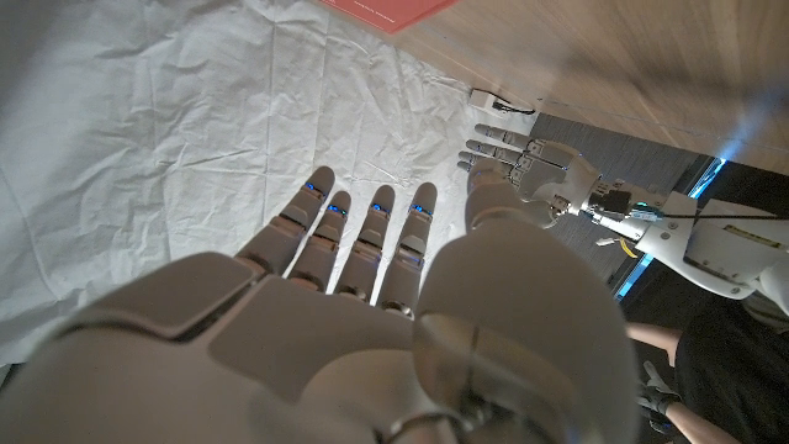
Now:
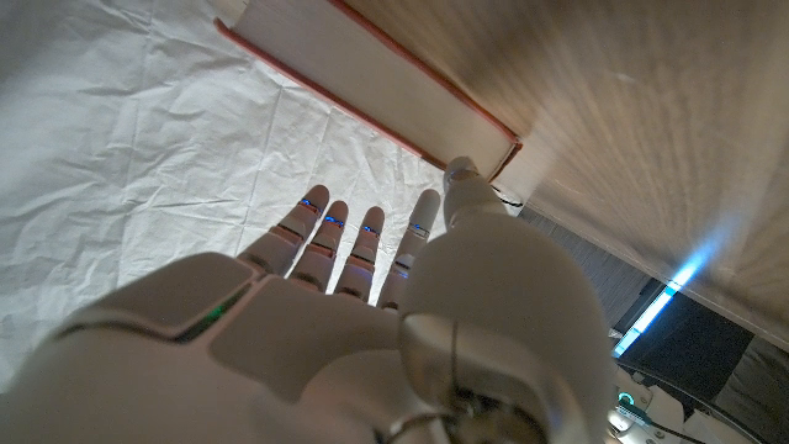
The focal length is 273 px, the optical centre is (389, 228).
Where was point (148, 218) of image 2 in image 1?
[181, 178]
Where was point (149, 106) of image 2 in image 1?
[159, 63]
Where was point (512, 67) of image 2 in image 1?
out of view
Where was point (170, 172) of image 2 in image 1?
[191, 128]
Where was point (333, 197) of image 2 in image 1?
[343, 135]
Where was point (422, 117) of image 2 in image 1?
out of view
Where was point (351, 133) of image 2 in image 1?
[350, 63]
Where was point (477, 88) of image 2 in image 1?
out of view
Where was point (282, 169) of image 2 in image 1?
[291, 111]
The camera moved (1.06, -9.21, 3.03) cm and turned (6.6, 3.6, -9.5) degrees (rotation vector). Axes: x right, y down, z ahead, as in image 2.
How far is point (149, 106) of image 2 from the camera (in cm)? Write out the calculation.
In image 1: (159, 63)
Lens distortion: small, but non-square pixels can throw off triangulation
Depth ≈ 46.9 cm
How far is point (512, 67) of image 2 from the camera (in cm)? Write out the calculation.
In image 1: out of view, so can't triangulate
Depth ≈ 9.2 cm
